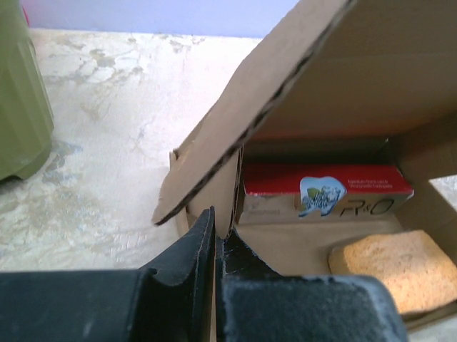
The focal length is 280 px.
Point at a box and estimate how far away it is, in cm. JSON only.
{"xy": [281, 192], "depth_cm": 25.9}
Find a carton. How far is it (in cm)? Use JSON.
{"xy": [346, 73], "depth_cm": 15.2}
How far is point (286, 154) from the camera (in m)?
0.275
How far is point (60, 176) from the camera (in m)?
0.278
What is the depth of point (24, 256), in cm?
22.8
